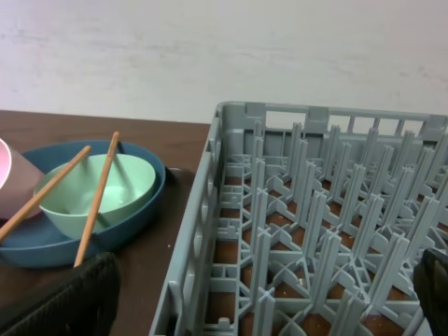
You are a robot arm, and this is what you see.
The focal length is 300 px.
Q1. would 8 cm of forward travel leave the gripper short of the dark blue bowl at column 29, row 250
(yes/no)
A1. yes

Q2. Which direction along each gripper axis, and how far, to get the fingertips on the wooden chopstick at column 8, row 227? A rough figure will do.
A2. 21 cm to the left; 8 cm down; 13 cm forward

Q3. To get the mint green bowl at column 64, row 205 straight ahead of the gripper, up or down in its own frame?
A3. down

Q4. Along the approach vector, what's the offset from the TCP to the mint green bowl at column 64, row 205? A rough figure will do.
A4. 22 cm

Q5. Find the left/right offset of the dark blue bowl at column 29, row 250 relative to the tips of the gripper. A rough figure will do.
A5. 19 cm to the left

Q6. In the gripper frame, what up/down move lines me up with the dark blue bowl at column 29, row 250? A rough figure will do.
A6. 9 cm down

